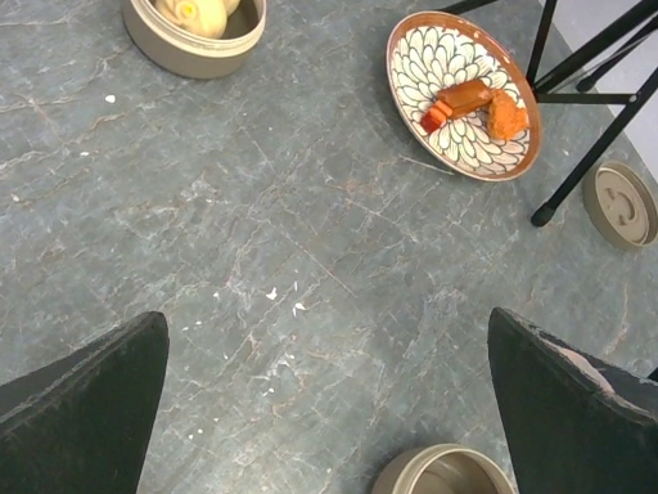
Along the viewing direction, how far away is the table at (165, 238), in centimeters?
42.5
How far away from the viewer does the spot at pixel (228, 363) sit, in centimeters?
41.5
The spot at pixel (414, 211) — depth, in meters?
0.548
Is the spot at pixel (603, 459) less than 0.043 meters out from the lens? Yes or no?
no
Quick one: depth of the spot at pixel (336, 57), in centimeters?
57.3
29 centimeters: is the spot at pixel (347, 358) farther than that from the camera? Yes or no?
yes
